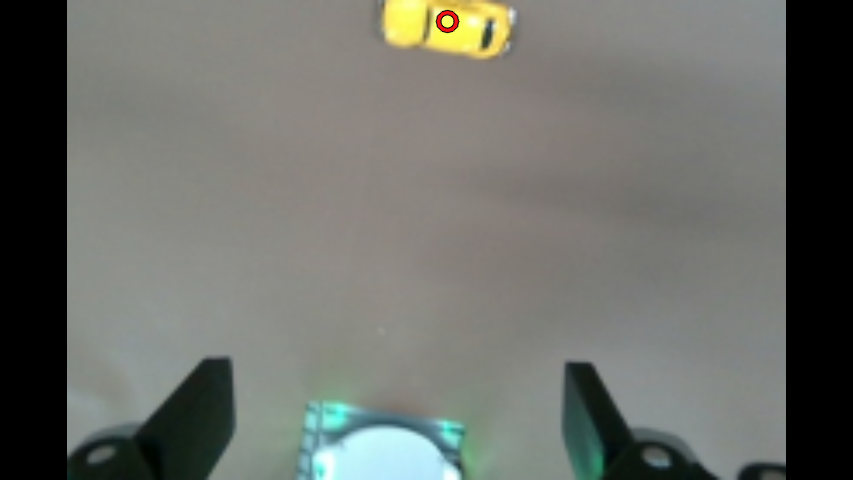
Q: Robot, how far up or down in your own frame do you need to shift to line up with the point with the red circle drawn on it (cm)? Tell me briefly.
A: A correction of 14.3 centimetres up.
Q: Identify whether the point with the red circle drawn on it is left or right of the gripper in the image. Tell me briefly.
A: For the point with the red circle drawn on it, it's right.
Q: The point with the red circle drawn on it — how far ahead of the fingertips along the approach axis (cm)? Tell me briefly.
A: Looks like 29.9 centimetres.
